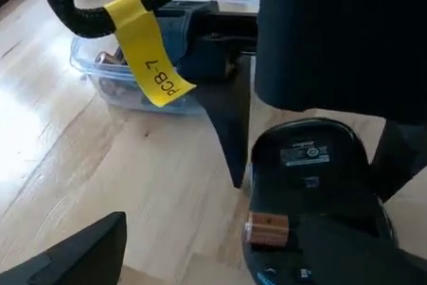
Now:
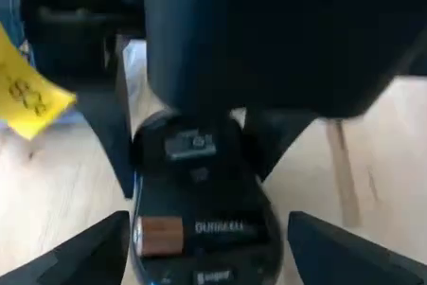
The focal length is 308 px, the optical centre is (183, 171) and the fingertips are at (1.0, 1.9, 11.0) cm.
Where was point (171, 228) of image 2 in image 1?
[278, 224]
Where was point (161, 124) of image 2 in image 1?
[279, 134]
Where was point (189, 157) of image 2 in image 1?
[303, 165]
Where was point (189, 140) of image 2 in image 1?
[304, 150]
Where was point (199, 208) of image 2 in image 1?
[307, 210]
